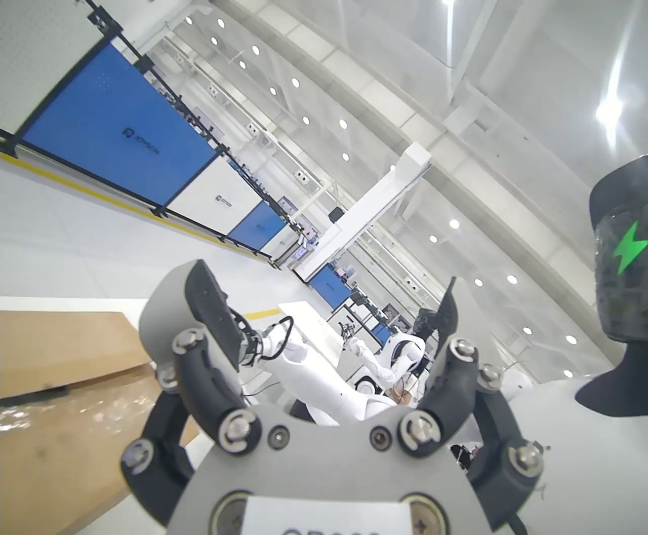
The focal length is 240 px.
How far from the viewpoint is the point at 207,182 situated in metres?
3.031

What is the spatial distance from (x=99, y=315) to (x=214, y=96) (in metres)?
8.171

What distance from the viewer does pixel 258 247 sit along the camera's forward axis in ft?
17.847

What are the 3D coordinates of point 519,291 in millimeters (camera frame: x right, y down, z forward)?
(4589, 601, 5726)

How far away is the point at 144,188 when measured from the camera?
8.111ft

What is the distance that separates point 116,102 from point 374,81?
15.624ft

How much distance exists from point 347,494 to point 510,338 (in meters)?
8.387

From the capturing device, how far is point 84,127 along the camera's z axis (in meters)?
1.707

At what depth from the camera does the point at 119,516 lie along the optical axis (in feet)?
1.020

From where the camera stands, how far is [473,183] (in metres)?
4.713

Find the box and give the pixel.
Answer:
(60,349)

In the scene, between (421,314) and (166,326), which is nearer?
(166,326)

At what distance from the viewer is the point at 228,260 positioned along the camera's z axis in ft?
12.503

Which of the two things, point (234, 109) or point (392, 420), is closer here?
point (392, 420)

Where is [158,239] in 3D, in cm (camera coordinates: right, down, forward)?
(-180.2, -29.0, 247.4)

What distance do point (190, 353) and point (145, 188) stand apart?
10.464ft

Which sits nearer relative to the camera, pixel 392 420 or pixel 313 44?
pixel 392 420

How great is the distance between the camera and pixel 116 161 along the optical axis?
2.066 meters
